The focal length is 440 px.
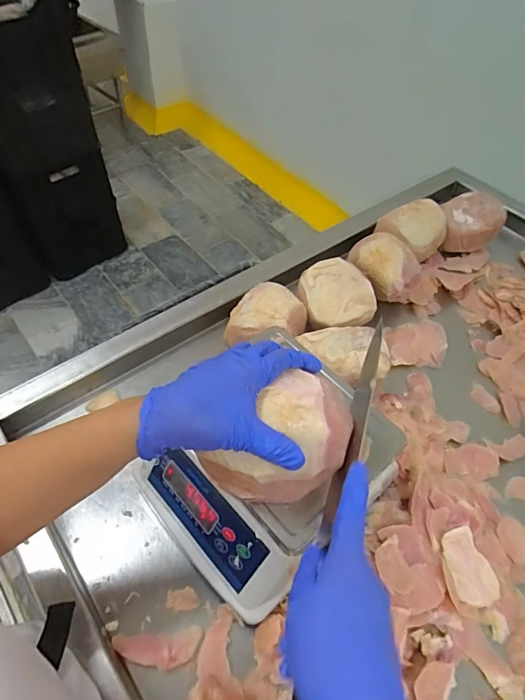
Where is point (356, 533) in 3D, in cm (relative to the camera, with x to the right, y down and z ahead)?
(6.5, 12.7, 30.6)

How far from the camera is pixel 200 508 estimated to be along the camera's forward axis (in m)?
0.482

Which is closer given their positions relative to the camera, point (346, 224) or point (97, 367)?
point (97, 367)

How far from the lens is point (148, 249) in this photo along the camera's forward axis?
2036 millimetres

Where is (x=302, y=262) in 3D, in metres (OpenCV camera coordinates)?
(0.071, -0.153, 0.774)

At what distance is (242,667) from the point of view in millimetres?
458

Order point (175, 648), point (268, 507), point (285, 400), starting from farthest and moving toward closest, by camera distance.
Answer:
point (175, 648), point (268, 507), point (285, 400)

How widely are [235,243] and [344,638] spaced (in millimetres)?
1946

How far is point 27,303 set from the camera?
1802mm

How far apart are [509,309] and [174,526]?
0.636 metres

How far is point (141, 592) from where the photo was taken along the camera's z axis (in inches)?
19.53

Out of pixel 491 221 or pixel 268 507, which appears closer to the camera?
pixel 268 507

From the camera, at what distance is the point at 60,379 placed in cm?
60.8

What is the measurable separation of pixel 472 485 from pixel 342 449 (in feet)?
1.046

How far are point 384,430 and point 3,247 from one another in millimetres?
1665

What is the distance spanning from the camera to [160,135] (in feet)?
8.587

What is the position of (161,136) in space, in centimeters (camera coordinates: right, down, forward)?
(-59.9, -126.6, 261.9)

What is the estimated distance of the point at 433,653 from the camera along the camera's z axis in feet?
1.528

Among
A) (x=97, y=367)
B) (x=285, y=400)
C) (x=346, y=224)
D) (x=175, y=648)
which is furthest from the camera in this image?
(x=346, y=224)

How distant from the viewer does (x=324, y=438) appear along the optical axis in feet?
1.198

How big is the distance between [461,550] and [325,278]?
418mm

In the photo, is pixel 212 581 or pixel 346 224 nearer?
pixel 212 581

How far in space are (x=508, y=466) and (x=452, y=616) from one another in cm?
22.5
